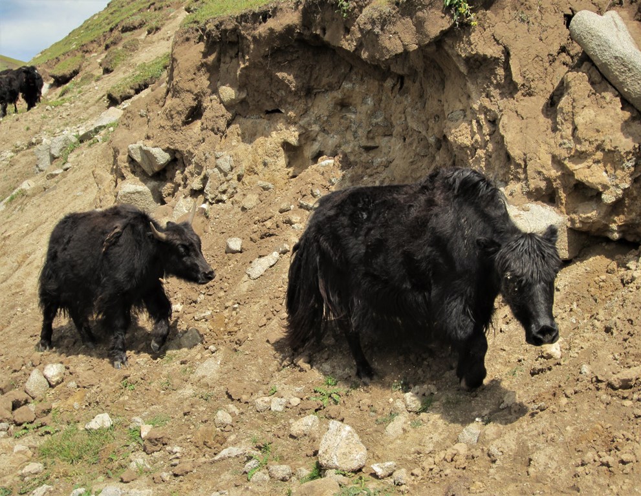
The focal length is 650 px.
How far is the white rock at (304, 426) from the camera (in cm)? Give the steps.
Opposite edges: (289, 433), (319, 420)
Actual span ≈ 28.4 cm
Span in pixels = √((319 - 289)² + (433 - 420)²) = 33 px
Distance = focal length · actual span / span in pixels = 650 · 28.4 / 33 = 559.4 cm
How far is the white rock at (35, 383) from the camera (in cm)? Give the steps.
Opposite edges: (43, 374), (26, 392)
Actual span ≈ 28.8 cm
Span in pixels = √((43 - 26)² + (392 - 374)²) = 25 px
Distance = focal length · actual span / span in pixels = 650 · 28.8 / 25 = 748.8 cm
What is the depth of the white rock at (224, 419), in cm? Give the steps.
Opposite edges: (214, 419), (232, 418)
Actual span ≈ 17.2 cm
Span in pixels = √((232 - 214)² + (419 - 418)²) = 18 px
Distance = focal length · actual span / span in pixels = 650 · 17.2 / 18 = 621.1 cm
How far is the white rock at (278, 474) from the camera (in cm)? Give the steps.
Opposite edges: (268, 473), (292, 473)
Actual span ≈ 18.5 cm
Span in pixels = 292 - 268 = 24 px
Distance = focal length · actual span / span in pixels = 650 · 18.5 / 24 = 501.0 cm
